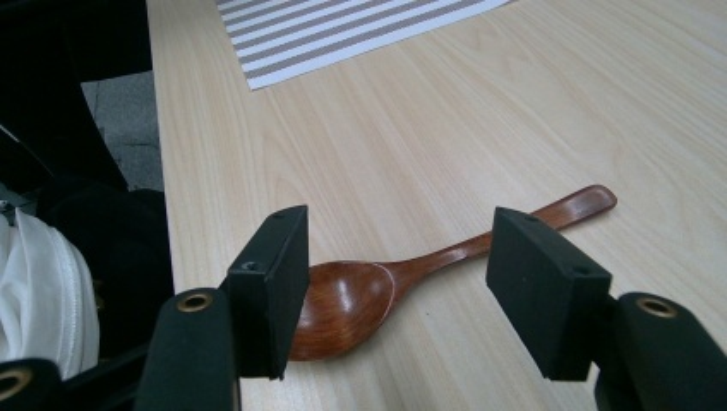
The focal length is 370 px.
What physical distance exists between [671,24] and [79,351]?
439mm

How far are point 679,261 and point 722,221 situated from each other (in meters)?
0.03

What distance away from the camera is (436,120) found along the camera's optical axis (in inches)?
9.21

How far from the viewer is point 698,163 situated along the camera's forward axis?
0.20 metres

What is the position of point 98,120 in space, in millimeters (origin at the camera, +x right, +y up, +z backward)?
(-909, 291, -1272)

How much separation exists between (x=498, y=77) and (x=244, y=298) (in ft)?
0.78

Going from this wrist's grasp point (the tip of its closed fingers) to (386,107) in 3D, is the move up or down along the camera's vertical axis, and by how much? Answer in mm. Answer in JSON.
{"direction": "up", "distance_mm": 72}

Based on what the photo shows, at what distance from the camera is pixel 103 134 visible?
48.23 inches

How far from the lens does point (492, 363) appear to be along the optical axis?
0.492 feet

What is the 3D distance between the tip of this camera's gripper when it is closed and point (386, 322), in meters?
0.07

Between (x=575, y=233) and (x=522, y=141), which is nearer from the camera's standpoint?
(x=575, y=233)

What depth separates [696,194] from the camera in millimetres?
185

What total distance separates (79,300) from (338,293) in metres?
0.17

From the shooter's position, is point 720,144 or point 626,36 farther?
point 626,36

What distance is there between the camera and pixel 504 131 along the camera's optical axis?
0.733 ft

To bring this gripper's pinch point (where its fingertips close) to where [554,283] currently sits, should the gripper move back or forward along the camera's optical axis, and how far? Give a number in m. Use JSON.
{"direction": "back", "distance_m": 0.039}

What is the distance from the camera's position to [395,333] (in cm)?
16.1

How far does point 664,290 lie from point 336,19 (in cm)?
29.5

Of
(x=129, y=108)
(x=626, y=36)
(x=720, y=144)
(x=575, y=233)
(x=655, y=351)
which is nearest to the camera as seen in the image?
(x=655, y=351)

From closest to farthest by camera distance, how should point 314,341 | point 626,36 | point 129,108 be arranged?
point 314,341
point 626,36
point 129,108

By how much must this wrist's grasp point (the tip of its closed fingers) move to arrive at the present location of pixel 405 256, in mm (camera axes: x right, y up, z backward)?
(12, -18, -70)

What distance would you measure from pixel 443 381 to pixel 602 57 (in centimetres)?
24.1

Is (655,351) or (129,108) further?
(129,108)

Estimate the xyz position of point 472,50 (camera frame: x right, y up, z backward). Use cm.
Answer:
(8.0, 11.4, -27.3)

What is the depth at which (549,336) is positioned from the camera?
0.07m

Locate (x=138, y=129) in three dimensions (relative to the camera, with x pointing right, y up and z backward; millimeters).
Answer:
(-742, 251, -1223)

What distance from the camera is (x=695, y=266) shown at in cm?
16.4
